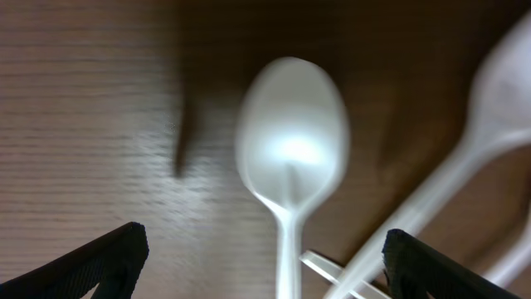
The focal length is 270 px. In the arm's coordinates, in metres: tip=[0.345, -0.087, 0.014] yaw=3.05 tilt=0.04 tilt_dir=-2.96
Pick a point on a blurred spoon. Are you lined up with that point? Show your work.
Blurred spoon: at (290, 158)
Going straight down, the gripper lands at: (260, 202)
Gap right in the picture ≈ 0.012 m
Gap up in the picture ≈ 0.024 m
Picture right, in the arm's axes = (cos(yaw), sin(yaw)) = (cos(3.05), sin(3.05)) = (-0.996, 0.091)
Picture up, in the arm's axes = (-sin(yaw), cos(yaw)) = (-0.091, -0.996)
Move = gap right · picture right + gap up · picture up = 0.012 · (-0.996, 0.091) + 0.024 · (-0.091, -0.996) = (-0.014, -0.023) m
Target = tip + move = (0.345, -0.087) + (-0.014, -0.023) = (0.331, -0.110) m
Length of the move = √((-0.014)² + (-0.023)²) = 0.027 m
Lined up (within 0.02 m)? 0.027 ≥ 0.02, so no
